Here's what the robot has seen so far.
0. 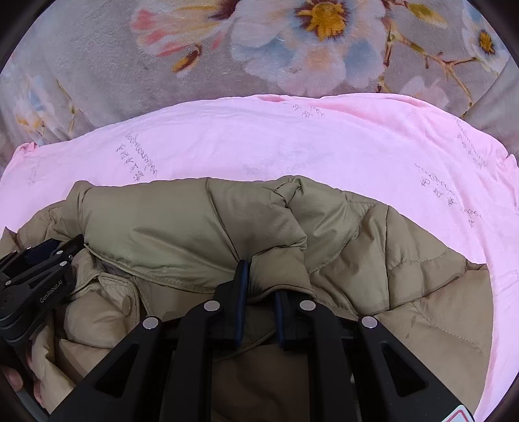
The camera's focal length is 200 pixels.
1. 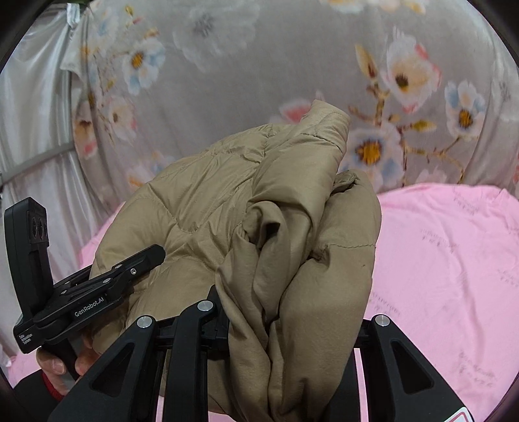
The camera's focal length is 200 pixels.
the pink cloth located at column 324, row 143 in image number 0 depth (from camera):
185 mm
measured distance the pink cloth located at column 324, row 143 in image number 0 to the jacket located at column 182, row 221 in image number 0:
155 mm
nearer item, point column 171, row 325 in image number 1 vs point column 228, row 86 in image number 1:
point column 171, row 325 in image number 1
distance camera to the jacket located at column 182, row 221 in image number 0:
103 mm
